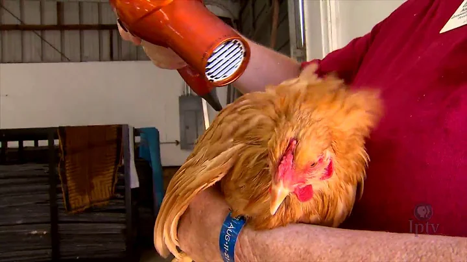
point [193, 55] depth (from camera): 0.9 m
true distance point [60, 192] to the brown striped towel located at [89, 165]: 0.2 m
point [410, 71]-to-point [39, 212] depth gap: 2.1 m
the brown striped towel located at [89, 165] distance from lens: 3.1 m
